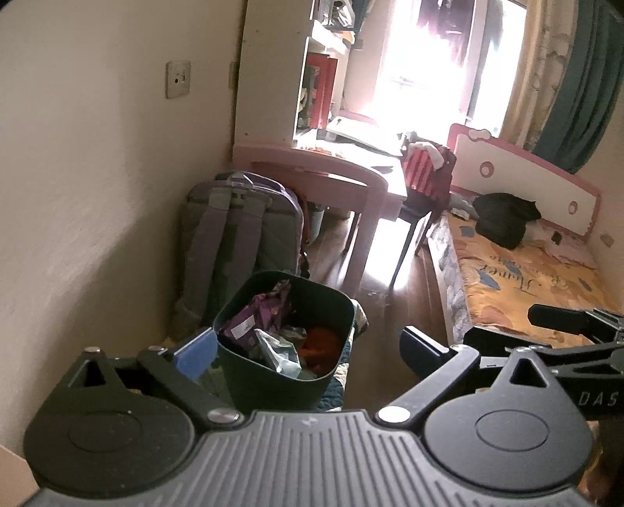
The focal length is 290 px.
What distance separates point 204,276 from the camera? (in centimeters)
68.6 centimeters

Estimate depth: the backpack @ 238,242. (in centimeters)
68.0 centimeters

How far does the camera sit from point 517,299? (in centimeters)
108.1 centimeters

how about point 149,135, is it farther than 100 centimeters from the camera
no

